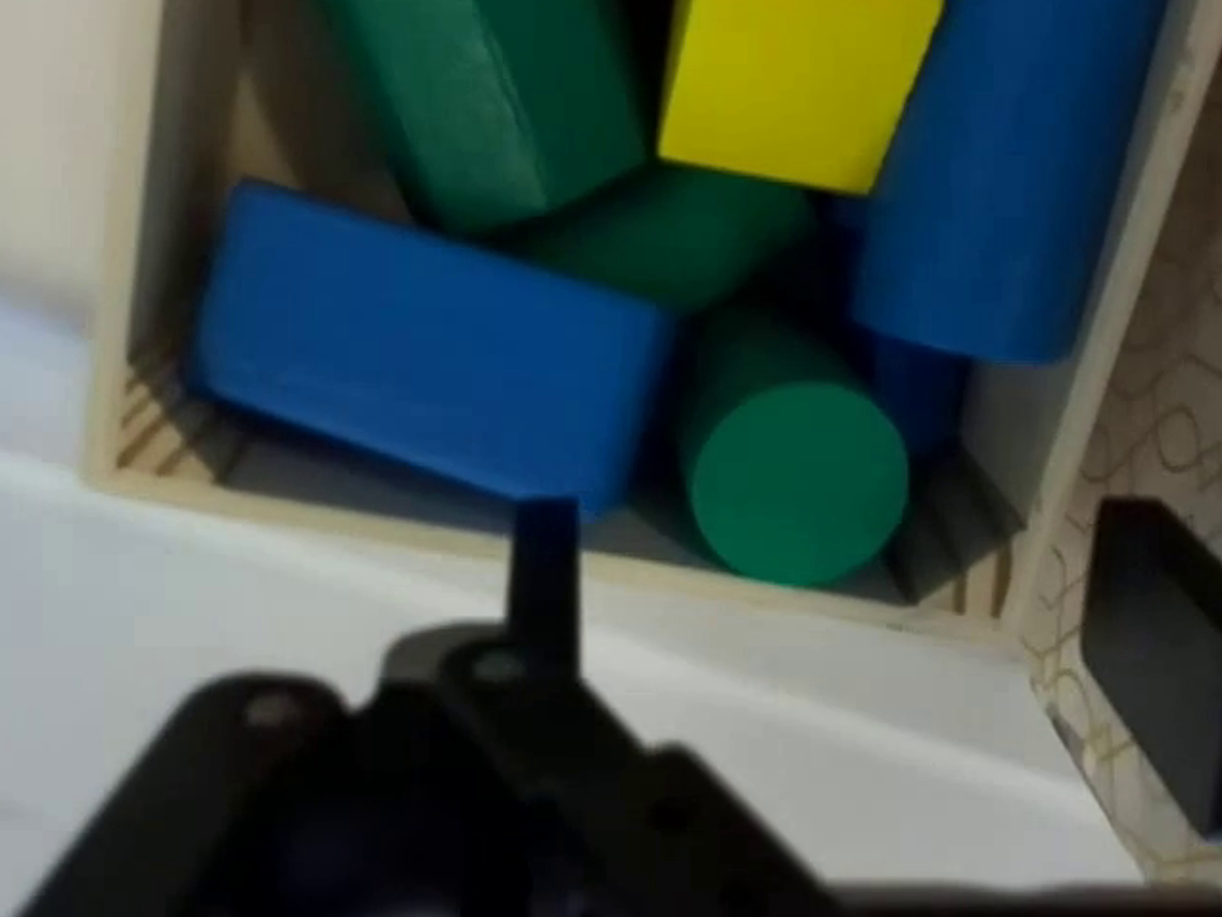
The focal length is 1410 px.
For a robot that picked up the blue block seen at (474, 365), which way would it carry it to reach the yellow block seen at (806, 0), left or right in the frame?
Right.
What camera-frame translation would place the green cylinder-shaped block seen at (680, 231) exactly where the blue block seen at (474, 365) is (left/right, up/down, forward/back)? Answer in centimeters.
2.8 centimetres to the left, 1.9 centimetres down and 1.2 centimetres back.
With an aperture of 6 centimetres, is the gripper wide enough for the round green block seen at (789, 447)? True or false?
True.
